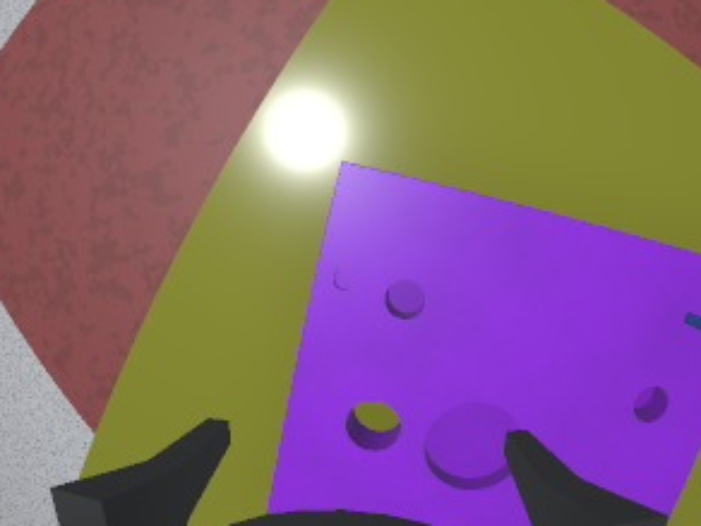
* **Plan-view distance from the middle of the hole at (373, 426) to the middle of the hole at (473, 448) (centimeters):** 5
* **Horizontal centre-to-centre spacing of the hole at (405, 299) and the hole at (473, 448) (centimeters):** 8
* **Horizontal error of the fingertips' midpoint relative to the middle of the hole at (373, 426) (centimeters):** 2
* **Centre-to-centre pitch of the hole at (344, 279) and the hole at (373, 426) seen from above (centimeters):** 7
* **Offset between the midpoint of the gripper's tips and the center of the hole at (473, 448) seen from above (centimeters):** 5
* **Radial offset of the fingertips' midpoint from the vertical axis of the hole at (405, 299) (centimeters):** 4
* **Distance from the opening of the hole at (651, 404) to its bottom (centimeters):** 2
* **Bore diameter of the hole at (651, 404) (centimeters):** 2
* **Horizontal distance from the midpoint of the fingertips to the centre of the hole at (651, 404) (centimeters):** 12
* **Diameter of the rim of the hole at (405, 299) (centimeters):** 2
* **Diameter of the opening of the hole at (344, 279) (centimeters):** 1
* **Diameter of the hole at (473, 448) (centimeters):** 5
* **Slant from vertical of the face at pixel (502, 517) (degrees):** 90
